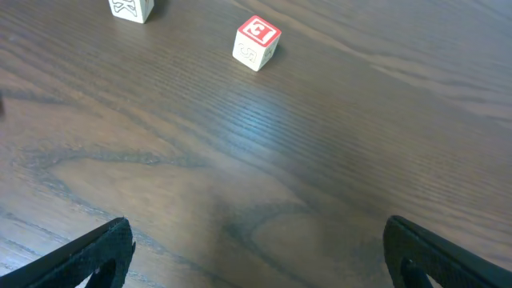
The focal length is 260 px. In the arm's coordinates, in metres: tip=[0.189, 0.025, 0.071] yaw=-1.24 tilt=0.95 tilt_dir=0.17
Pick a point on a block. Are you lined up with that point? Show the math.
Block: pixel (258, 34)
Going straight down, the gripper lands at: (225, 258)
Error right in the image ≈ 0.015 m
Error up in the image ≈ 0.172 m
Image right, in the arm's axes = (cos(yaw), sin(yaw)) = (cos(-1.24), sin(-1.24)) = (0.325, -0.946)
Image up, in the arm's axes = (-sin(yaw), cos(yaw)) = (0.946, 0.325)
Move = error right · image right + error up · image up = 0.015 · (0.325, -0.946) + 0.172 · (0.946, 0.325) = (0.168, 0.042) m
New position = tip + move = (0.189, 0.025) + (0.168, 0.042) = (0.357, 0.067) m
Distance to move = √(0.168² + 0.042²) = 0.173 m
Lined up (within 0.02 m)? 0.173 ≥ 0.02, so no
